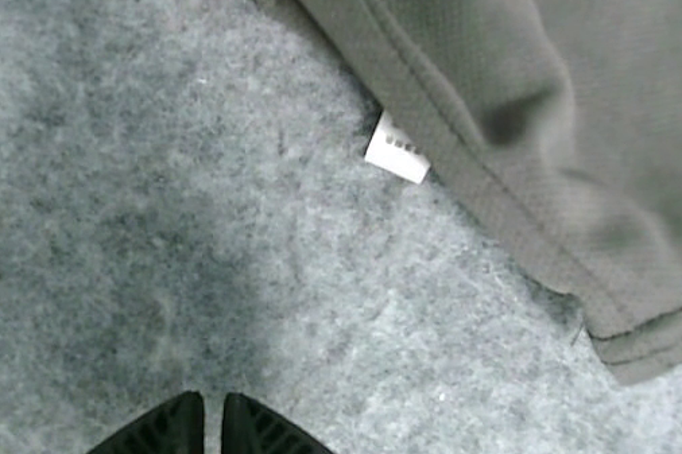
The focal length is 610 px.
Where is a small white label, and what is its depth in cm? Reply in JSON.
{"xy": [395, 148], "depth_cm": 13.7}
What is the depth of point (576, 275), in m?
0.136
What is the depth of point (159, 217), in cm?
13.2
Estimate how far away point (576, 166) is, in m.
0.140
